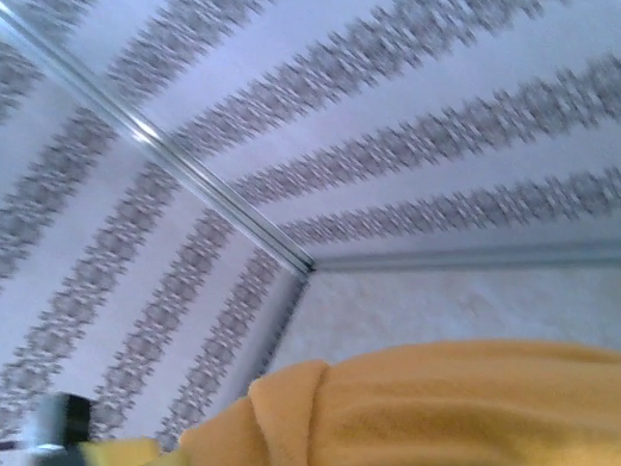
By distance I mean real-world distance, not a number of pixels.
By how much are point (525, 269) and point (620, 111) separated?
0.783ft

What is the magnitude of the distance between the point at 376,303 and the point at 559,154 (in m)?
0.363

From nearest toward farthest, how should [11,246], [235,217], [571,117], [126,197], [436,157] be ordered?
[571,117], [436,157], [11,246], [126,197], [235,217]

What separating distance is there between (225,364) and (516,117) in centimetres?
65.0

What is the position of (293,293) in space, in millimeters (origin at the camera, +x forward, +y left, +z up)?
(968, 35, -126)

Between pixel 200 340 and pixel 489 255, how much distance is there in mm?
515

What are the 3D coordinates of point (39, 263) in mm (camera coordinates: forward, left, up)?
(684, 406, -46)

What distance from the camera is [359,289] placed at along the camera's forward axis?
2.678ft

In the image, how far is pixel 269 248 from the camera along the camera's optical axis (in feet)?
3.138

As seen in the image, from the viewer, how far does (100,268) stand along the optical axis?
0.742 m

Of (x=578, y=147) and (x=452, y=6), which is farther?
(x=578, y=147)

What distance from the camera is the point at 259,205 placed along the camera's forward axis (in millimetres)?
888

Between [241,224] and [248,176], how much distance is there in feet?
0.435

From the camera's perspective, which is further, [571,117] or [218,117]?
[218,117]

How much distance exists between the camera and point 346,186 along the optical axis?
0.722 metres

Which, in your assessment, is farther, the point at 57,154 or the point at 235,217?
the point at 235,217

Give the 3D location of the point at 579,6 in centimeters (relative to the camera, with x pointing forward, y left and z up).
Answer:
(38.2, -21.2, 17.9)

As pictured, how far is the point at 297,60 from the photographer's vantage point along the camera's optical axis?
551mm

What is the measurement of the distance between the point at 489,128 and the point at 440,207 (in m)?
0.172

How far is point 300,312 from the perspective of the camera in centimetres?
88.8

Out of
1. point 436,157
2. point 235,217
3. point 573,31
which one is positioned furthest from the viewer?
point 235,217

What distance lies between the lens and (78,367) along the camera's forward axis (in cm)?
70.7

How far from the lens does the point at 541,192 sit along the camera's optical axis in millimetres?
564
